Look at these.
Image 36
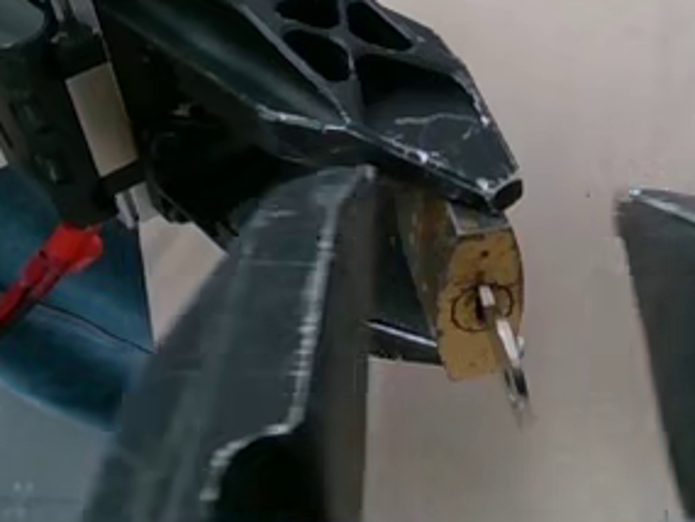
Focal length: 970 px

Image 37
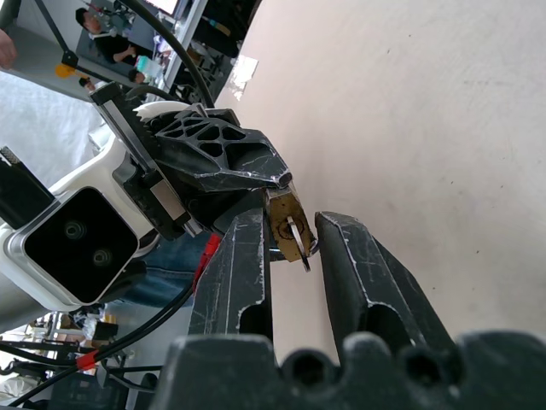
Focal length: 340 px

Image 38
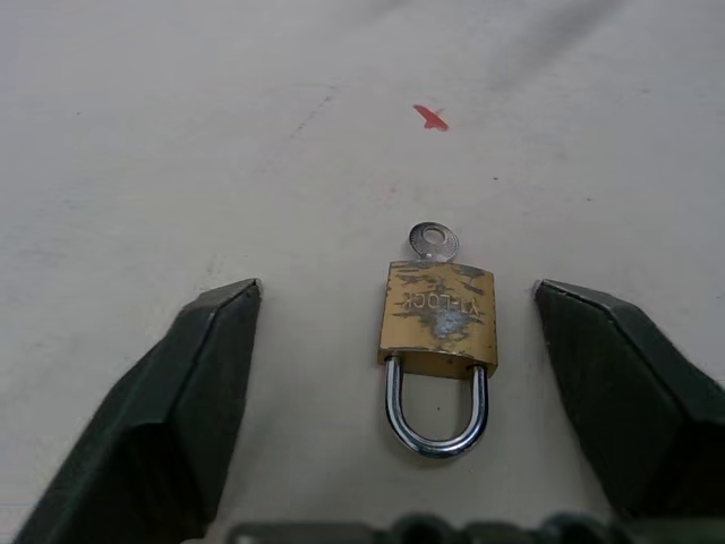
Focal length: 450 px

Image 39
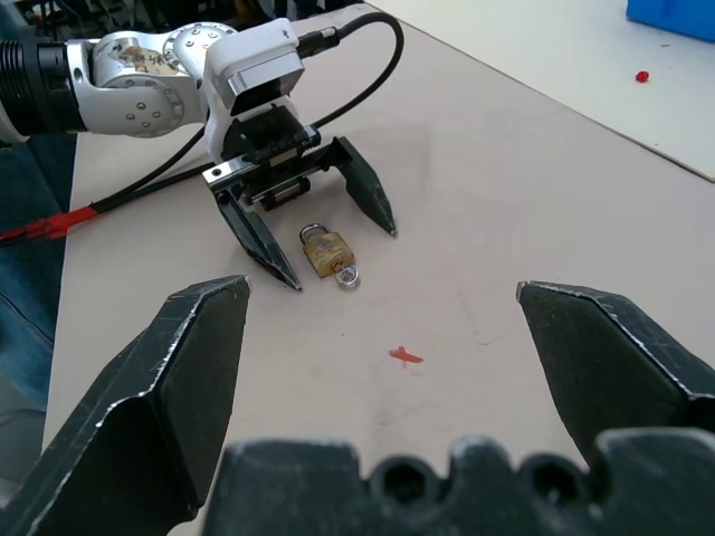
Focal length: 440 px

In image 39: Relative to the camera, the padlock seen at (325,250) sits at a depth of 26.2 cm.
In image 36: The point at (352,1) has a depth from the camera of 11.8 cm.
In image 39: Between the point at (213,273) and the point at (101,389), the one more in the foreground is the point at (101,389).
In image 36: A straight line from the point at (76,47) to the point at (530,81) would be 15.4 cm long.
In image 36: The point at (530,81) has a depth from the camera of 26.2 cm.
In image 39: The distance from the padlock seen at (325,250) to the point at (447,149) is 14.3 cm.
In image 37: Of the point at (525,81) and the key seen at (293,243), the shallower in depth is the key seen at (293,243).
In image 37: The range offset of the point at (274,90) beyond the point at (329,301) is 32.5 cm.
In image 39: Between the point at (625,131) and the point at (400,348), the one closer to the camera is the point at (400,348).
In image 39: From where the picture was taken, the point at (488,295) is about 23.3 cm away.
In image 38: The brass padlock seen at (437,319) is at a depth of 9.2 cm.
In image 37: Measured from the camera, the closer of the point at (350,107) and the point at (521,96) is the point at (521,96).
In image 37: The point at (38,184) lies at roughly 13.8 cm from the camera.
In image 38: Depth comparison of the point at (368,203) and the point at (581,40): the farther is the point at (581,40).
